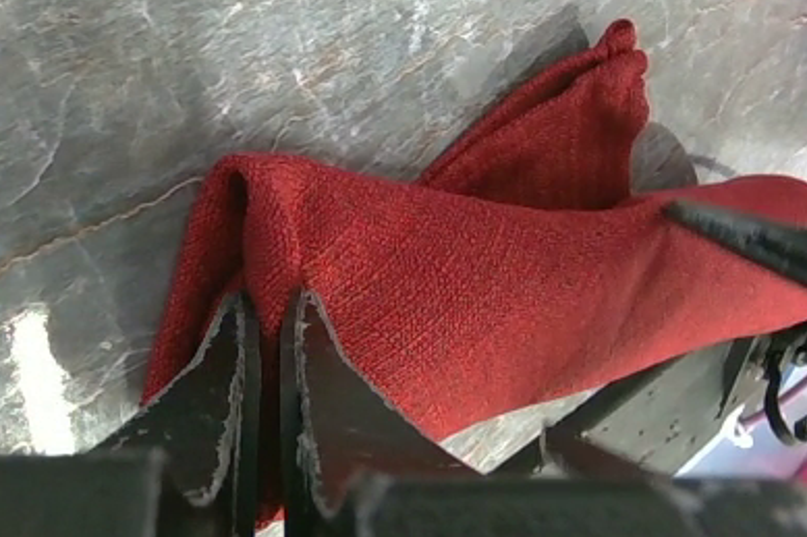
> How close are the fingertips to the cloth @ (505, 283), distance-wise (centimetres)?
5.5cm
